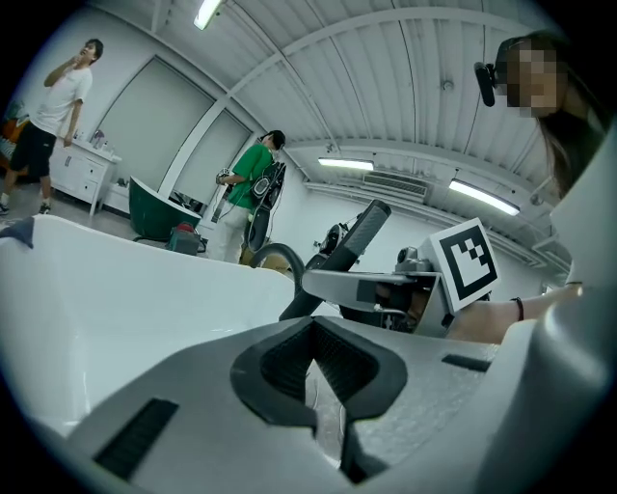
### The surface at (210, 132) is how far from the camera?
2.05 m

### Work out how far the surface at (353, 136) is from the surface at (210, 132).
2.69 m

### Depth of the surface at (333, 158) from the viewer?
2.60 m

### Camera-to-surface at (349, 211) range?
3.67 m

